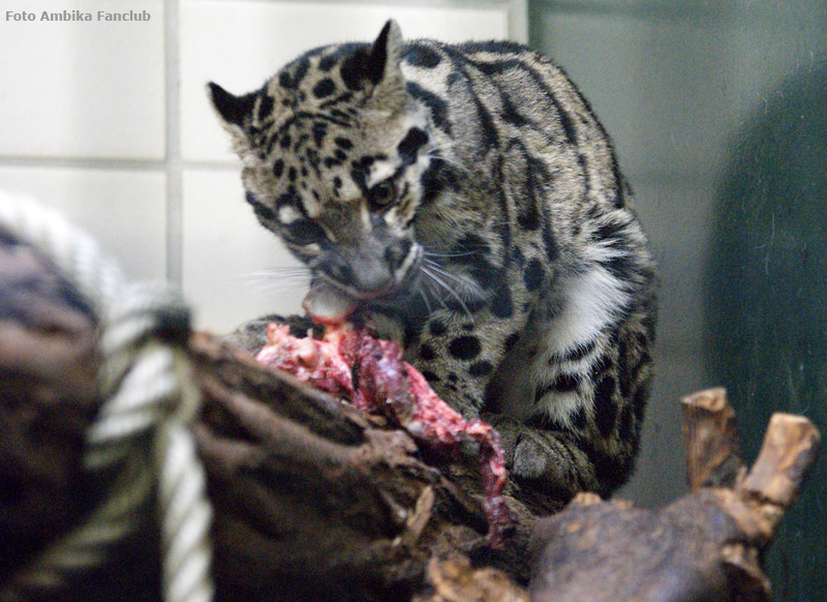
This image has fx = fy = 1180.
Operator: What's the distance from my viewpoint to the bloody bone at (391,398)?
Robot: 687 mm
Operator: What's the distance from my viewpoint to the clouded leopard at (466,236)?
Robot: 876 mm
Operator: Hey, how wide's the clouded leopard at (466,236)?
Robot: 225 mm
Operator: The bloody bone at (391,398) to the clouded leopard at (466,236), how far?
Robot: 222 mm
